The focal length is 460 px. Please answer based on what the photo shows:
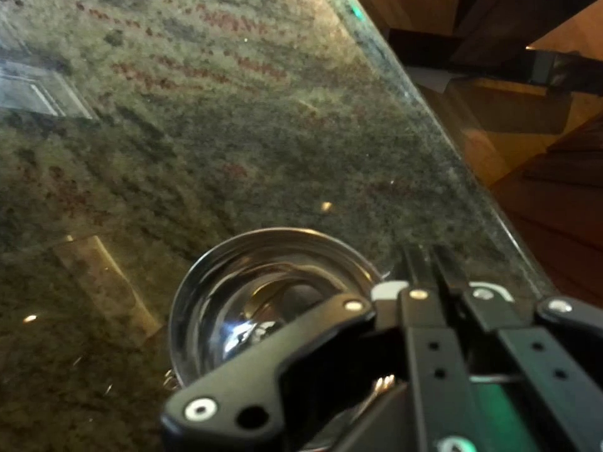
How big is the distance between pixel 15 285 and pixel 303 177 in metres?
0.206

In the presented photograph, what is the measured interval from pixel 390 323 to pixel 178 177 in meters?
0.207

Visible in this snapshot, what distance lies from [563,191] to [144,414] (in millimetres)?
664

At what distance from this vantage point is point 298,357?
100 mm

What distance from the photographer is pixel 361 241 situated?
0.281m

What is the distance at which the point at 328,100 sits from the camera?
27.1 centimetres

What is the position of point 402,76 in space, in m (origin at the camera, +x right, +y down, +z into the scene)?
(0.059, -0.088, 0.267)

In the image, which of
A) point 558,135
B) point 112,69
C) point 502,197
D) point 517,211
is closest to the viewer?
point 112,69

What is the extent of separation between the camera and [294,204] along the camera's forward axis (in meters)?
0.284

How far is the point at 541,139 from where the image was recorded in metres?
1.087

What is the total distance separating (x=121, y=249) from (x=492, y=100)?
1.028m

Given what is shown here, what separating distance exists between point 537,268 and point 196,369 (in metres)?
0.207

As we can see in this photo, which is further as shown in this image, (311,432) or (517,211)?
(517,211)

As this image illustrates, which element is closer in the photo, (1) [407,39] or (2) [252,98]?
(2) [252,98]

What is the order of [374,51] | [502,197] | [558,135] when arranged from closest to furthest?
[374,51] → [502,197] → [558,135]

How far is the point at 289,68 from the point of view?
272mm

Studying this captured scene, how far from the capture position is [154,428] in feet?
0.265

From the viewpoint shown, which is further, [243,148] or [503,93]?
[503,93]

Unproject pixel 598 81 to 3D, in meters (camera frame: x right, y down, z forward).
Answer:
(0.658, -0.321, 0.973)

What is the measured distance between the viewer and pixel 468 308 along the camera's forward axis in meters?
0.119

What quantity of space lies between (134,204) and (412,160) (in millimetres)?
174

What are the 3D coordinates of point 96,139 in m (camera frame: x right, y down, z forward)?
(-0.126, -0.054, 0.296)

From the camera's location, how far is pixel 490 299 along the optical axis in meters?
0.122
